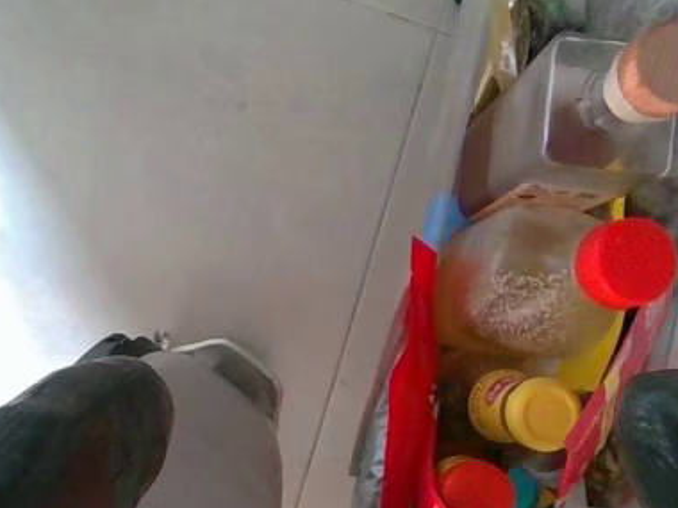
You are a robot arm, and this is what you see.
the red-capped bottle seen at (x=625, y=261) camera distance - 12.1 inches
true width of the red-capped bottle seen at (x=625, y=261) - 3.0 inches
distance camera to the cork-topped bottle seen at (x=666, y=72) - 11.5 inches
